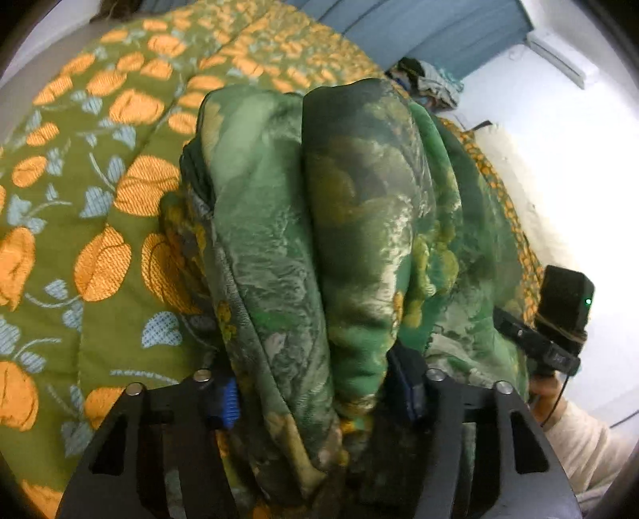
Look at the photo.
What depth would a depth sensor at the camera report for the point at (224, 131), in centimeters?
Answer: Approx. 7.5 cm
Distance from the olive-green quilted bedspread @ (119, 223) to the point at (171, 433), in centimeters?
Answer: Approx. 11.2 cm
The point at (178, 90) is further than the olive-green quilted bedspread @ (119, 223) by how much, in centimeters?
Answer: Approx. 5.6 cm
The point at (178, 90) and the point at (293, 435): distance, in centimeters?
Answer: Approx. 26.5 cm
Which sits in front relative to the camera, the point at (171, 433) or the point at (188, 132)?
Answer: The point at (171, 433)
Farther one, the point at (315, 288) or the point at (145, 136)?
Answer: The point at (145, 136)
